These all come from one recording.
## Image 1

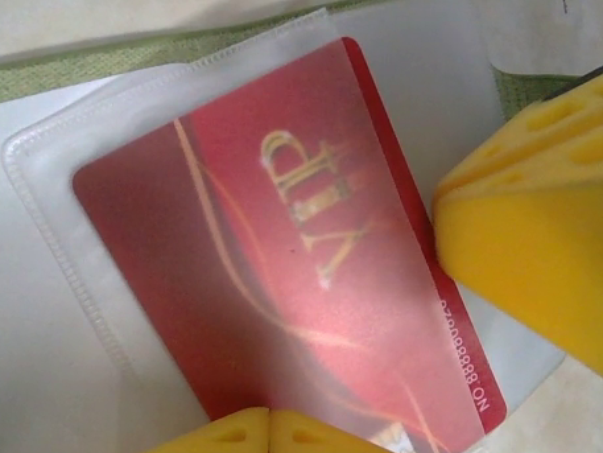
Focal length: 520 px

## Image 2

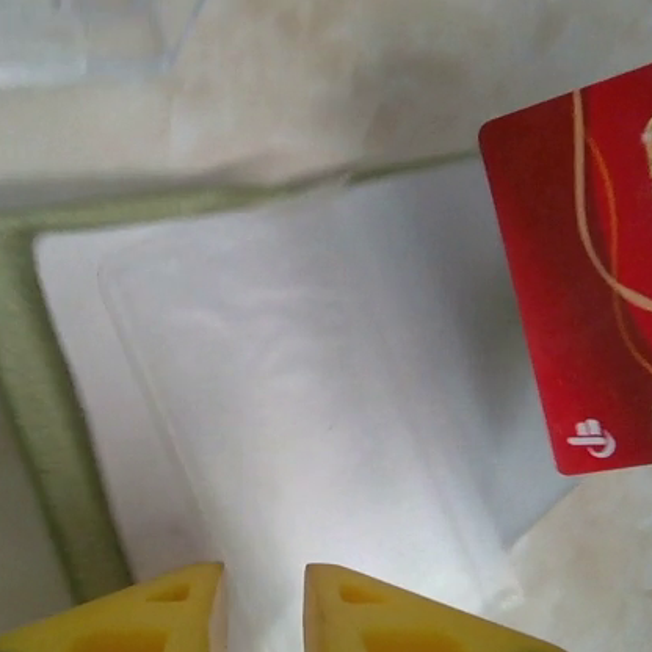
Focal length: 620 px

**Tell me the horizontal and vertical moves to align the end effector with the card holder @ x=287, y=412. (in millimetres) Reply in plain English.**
Move the gripper 4 millimetres to the right and 7 millimetres up.

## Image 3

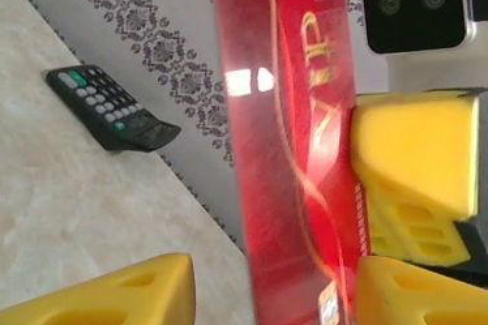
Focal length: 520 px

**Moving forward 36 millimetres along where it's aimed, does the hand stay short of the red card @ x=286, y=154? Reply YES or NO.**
NO

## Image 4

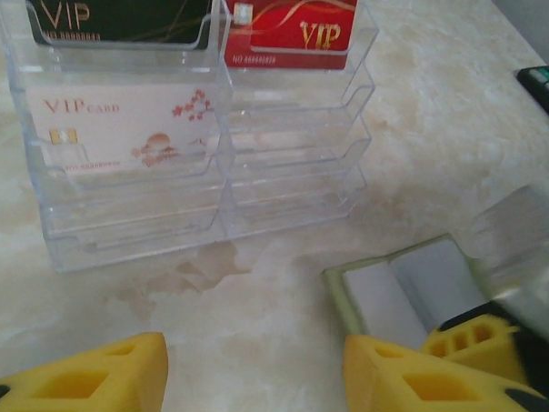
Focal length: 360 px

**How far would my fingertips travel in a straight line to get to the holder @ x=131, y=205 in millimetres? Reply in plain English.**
My estimate: 153 millimetres.

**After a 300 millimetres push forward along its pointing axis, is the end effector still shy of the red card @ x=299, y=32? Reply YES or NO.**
NO

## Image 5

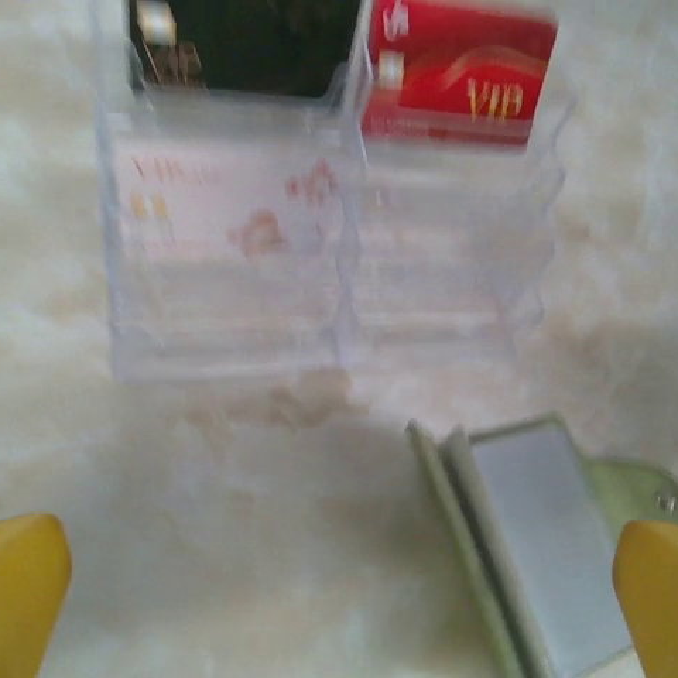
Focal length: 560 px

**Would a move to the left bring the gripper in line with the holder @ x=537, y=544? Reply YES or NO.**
NO

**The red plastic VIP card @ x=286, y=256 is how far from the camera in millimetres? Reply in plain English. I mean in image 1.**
Around 94 millimetres.

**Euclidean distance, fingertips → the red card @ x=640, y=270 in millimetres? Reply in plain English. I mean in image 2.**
Around 99 millimetres to the red card @ x=640, y=270.

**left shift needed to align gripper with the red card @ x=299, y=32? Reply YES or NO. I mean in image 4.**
NO

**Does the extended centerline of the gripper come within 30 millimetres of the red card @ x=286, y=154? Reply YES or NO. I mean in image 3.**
YES

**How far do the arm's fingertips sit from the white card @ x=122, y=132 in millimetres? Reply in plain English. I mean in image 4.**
About 136 millimetres from the white card @ x=122, y=132.

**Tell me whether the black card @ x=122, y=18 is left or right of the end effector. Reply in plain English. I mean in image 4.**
Left, as far as I can tell.

